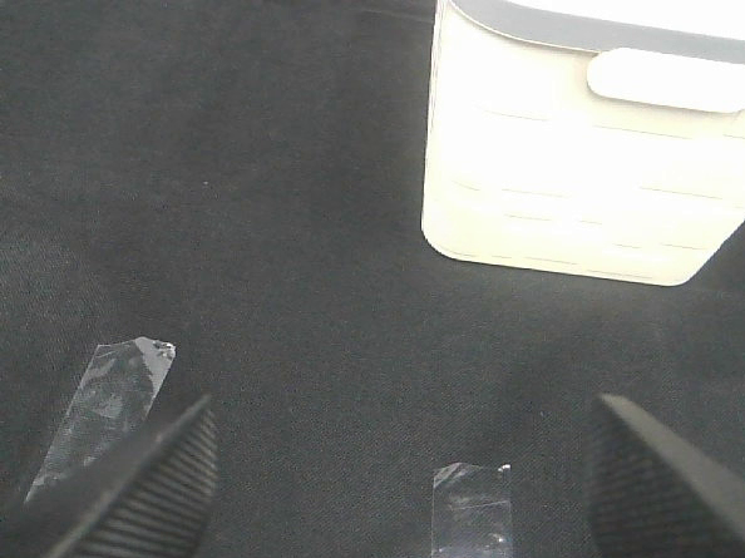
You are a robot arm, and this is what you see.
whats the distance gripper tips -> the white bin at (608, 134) Approximately 11.3 in.
